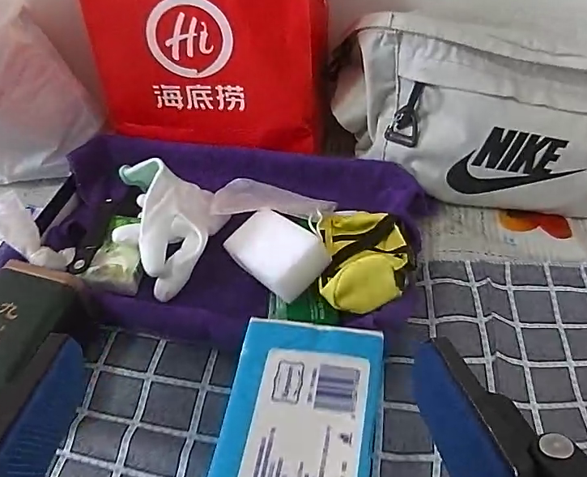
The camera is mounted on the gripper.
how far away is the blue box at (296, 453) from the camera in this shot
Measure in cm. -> 26.2 centimeters
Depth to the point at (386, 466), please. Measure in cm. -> 30.9 centimeters
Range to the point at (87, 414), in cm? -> 33.5 centimeters
